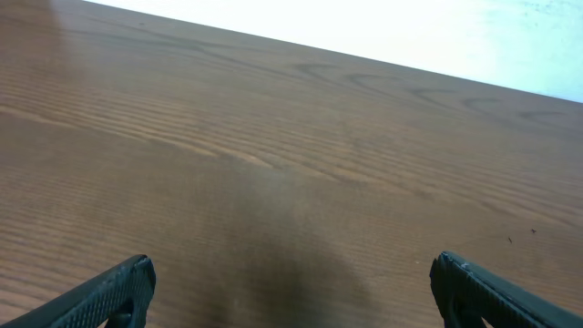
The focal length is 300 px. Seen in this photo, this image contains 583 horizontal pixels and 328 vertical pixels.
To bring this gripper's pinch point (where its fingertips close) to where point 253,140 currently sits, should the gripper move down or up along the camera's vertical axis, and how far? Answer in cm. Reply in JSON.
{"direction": "up", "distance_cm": 6.2}

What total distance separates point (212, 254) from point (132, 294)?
163mm

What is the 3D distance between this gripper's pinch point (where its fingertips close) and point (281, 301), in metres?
0.147

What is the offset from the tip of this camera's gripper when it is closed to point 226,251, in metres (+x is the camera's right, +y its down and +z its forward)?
(-0.056, 0.038, 0.152)

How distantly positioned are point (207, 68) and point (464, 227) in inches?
16.08

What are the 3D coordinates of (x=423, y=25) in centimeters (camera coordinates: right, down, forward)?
(23.5, -25.3, 53.5)

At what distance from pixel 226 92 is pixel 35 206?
0.824ft

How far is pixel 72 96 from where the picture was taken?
1.182 feet

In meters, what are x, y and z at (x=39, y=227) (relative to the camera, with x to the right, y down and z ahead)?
(-0.205, 0.050, 0.235)

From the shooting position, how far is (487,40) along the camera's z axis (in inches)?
21.13

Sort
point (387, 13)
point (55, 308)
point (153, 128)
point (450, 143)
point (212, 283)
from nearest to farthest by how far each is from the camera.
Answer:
point (55, 308) → point (212, 283) → point (153, 128) → point (450, 143) → point (387, 13)

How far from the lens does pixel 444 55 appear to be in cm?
56.5

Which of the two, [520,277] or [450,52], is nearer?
[520,277]

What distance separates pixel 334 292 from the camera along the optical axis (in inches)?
9.27

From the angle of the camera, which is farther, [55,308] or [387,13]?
[387,13]

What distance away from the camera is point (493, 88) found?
572 millimetres

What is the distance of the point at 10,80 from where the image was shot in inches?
14.33

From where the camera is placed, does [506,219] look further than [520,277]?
Yes

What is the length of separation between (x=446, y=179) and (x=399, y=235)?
121mm

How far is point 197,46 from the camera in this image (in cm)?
50.8

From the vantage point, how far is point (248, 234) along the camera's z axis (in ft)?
0.856

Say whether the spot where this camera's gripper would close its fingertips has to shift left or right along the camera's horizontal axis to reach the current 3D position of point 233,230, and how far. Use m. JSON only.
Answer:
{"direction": "left", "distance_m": 0.053}

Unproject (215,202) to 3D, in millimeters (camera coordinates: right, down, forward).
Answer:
(-75, 36, 280)

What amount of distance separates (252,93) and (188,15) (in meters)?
0.286

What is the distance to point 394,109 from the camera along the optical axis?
1.496 ft

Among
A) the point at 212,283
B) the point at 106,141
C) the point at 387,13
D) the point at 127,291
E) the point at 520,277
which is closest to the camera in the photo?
the point at 127,291

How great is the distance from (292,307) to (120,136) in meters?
0.257
